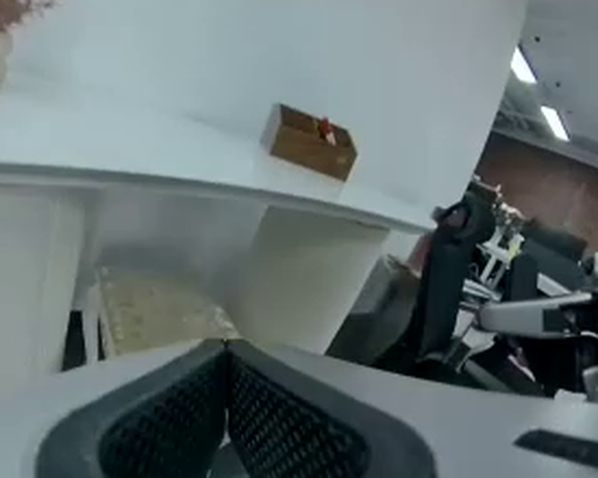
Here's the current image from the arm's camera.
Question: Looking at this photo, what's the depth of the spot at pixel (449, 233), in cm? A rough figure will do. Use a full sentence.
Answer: Measured from the camera, the spot at pixel (449, 233) is 113 centimeters away.

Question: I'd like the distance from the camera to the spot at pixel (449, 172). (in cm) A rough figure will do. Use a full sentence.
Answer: In camera coordinates, the spot at pixel (449, 172) has a depth of 182 centimeters.

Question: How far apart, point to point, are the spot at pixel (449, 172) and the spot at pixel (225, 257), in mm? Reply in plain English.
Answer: Straight-line distance, the spot at pixel (449, 172) to the spot at pixel (225, 257): 1385 millimeters.

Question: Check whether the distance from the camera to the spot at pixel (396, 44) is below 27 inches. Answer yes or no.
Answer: No

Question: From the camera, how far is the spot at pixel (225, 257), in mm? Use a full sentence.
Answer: The spot at pixel (225, 257) lies at roughly 1091 millimeters from the camera.

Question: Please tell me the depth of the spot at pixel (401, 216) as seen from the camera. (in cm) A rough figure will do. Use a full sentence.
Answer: Along the camera's viewing axis, the spot at pixel (401, 216) is 65 centimeters out.

